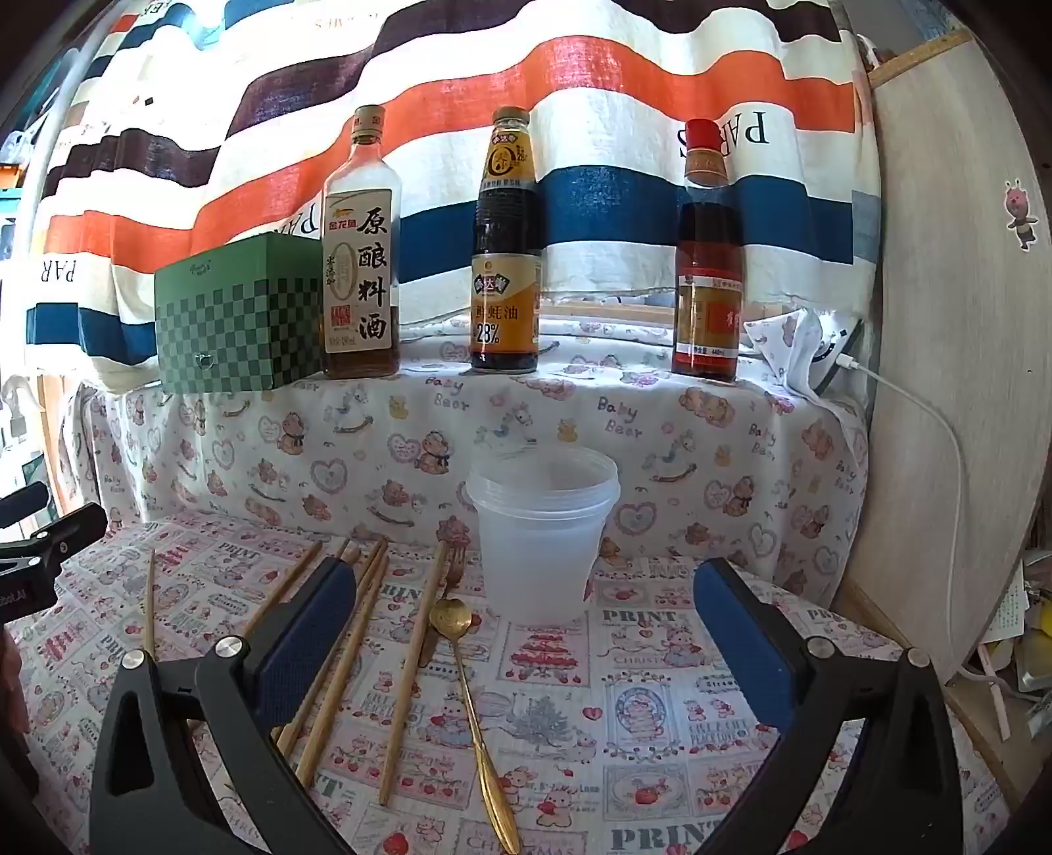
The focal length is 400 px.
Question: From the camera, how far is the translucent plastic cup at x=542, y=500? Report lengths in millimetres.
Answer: Depth: 216mm.

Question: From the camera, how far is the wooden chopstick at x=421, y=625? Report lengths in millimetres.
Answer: Depth: 239mm.

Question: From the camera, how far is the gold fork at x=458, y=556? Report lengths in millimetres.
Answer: Depth: 327mm.

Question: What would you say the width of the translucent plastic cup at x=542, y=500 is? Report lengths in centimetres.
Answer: Something like 7.7cm.

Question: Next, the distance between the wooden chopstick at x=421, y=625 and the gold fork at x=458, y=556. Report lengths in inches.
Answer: Estimated: 3.6in.

